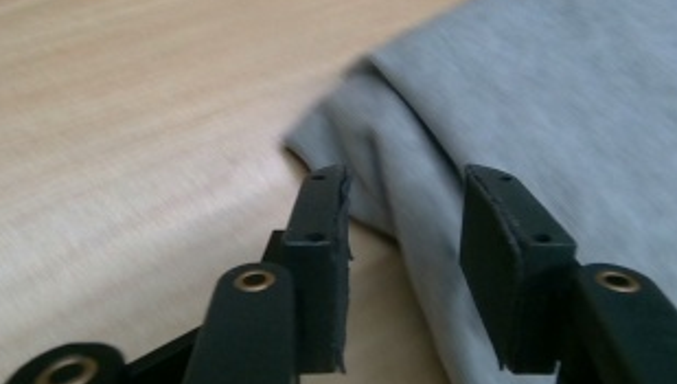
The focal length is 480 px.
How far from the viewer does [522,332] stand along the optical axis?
7.6cm

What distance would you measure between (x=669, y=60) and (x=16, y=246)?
249 millimetres

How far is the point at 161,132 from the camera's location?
14.1 centimetres

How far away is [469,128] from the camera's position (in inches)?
5.99

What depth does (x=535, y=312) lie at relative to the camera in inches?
2.95

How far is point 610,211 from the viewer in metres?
0.161

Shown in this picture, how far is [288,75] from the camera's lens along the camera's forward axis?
16.1cm

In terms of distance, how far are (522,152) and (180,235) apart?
0.366 feet

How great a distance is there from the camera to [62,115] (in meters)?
0.136

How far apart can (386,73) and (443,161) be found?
0.118 ft

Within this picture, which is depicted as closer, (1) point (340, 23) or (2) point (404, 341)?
(2) point (404, 341)

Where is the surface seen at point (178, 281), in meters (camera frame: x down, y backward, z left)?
(0.023, -0.125, 0.041)

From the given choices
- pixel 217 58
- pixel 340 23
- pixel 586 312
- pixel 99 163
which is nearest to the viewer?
pixel 586 312

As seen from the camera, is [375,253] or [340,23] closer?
[375,253]

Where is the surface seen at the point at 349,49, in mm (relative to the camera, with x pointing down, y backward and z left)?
(-52, -172, -4)

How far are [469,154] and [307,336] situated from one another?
88mm

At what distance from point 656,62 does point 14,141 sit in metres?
0.238

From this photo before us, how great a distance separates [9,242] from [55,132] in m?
0.032

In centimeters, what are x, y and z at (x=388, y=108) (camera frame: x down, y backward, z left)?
(-2.6, -14.8, -1.6)

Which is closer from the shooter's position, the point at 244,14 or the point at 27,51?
the point at 27,51

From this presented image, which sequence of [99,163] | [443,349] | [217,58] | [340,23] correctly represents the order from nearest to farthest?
[443,349], [99,163], [217,58], [340,23]

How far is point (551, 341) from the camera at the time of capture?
3.01 inches

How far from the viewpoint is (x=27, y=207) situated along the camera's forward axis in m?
0.124
